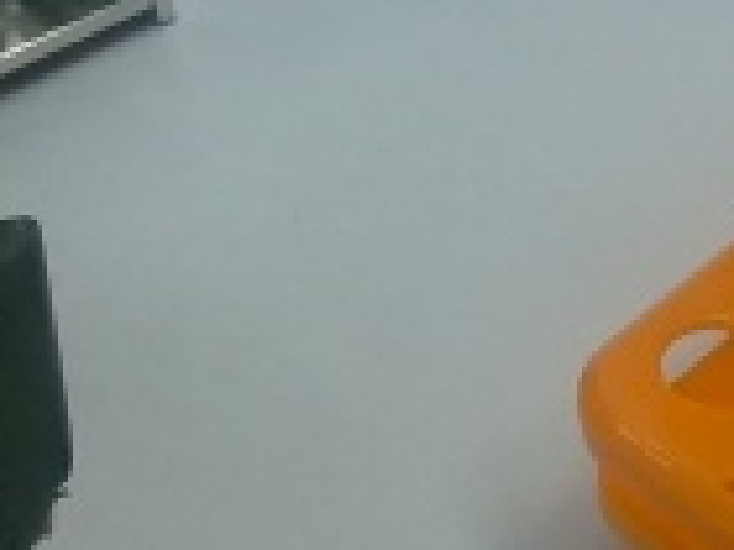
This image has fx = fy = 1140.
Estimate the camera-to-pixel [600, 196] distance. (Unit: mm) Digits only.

289

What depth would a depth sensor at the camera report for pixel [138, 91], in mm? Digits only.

361

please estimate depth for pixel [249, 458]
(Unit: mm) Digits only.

248

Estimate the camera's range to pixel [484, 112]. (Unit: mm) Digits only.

324

